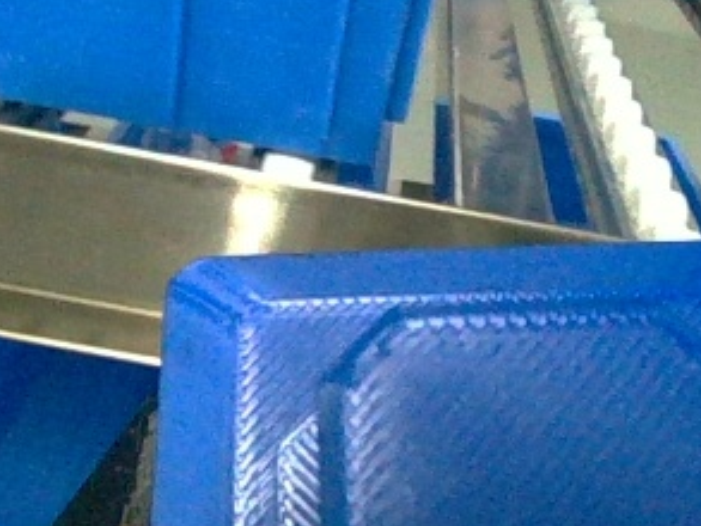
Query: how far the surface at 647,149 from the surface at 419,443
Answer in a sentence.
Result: The 3D distance between the surface at 647,149 and the surface at 419,443 comes to 46.9 cm.
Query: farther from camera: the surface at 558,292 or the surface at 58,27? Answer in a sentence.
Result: Between the surface at 558,292 and the surface at 58,27, the one lying at greater depth is the surface at 58,27.
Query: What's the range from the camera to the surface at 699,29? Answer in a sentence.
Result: The distance between the lens and the surface at 699,29 is 81.4 cm.
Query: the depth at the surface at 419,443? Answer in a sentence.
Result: From where the picture was taken, the surface at 419,443 is about 6.6 cm away.
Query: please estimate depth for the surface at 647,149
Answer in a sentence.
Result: The z-distance from the camera to the surface at 647,149 is 50.4 cm.
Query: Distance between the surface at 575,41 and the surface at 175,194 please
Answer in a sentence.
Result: The Euclidean distance from the surface at 575,41 to the surface at 175,194 measures 40.1 cm.
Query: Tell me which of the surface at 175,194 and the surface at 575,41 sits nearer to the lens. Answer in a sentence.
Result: When the surface at 175,194 and the surface at 575,41 are compared by distance to the camera, the closer is the surface at 175,194.
